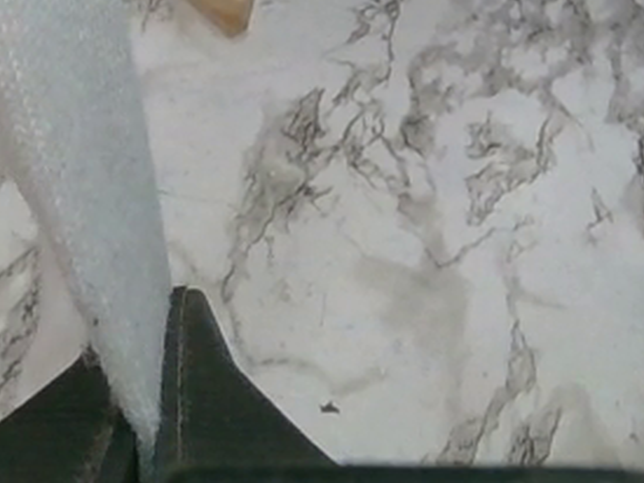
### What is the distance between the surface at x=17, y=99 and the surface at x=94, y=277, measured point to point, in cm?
2 cm

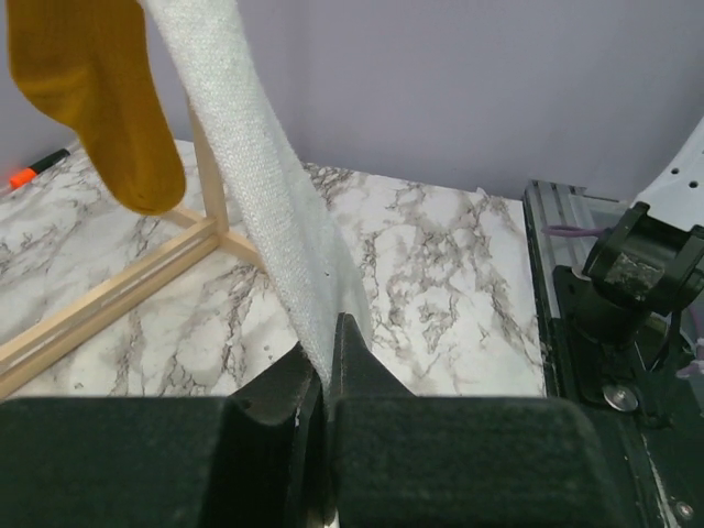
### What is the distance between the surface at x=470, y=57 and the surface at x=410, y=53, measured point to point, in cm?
8 cm

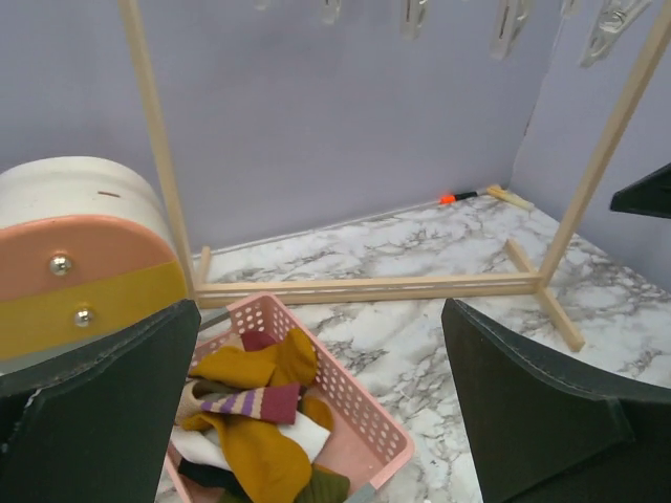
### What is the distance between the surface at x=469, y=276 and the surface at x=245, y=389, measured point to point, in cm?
42 cm

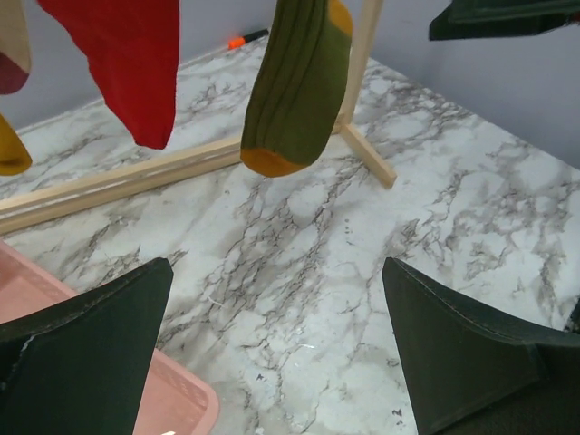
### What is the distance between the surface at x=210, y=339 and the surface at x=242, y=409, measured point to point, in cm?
8 cm

